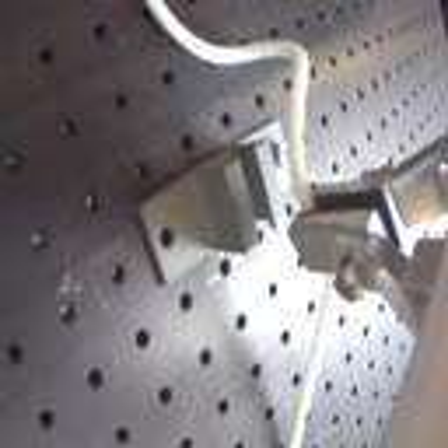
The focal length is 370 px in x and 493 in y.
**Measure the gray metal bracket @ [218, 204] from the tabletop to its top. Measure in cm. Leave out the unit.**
2.8

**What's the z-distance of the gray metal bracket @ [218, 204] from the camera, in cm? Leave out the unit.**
15.3

